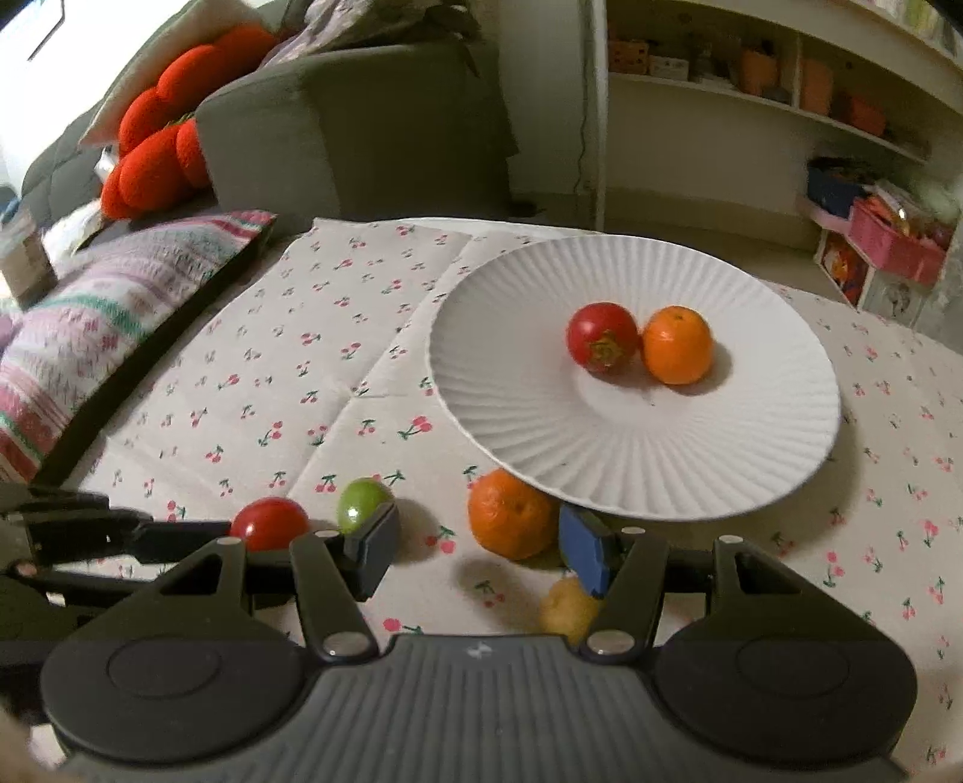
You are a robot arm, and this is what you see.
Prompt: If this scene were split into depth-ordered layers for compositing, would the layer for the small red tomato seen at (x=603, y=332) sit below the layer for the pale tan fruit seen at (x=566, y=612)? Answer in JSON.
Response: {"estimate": "yes"}

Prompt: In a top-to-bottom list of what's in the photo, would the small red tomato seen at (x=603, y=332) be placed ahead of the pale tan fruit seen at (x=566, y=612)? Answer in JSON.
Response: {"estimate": "yes"}

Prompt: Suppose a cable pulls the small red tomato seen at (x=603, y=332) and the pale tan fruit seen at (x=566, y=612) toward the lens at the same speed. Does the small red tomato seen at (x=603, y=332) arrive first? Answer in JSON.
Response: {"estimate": "no"}

